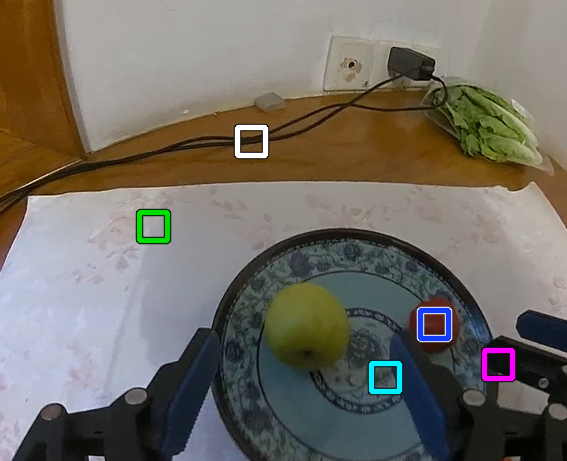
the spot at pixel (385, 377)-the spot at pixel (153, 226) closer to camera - the spot at pixel (385, 377)
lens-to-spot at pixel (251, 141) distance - 32.6 centimeters
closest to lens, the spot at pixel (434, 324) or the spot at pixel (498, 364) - the spot at pixel (498, 364)
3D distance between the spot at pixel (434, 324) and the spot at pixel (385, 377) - 4.2 centimeters
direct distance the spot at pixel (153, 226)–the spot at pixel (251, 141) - 14.9 centimeters
